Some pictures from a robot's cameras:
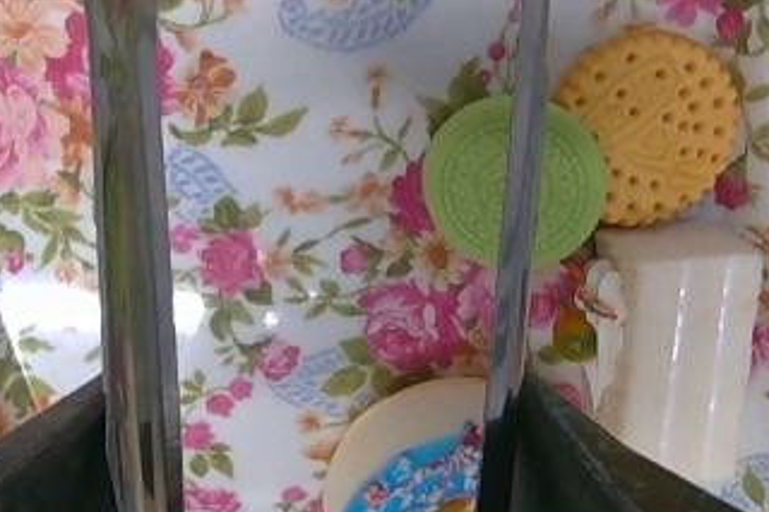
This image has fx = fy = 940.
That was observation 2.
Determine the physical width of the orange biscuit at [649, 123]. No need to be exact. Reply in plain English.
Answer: Somewhere near 4 centimetres.
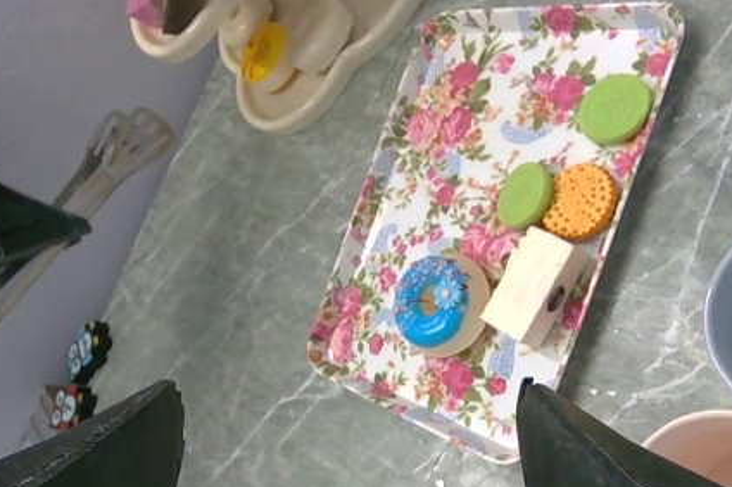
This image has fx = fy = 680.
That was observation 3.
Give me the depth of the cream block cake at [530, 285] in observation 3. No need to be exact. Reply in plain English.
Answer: Approximately 40 centimetres.
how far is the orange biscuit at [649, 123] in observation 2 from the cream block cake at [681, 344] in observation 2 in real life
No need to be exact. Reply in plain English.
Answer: approx 6 centimetres
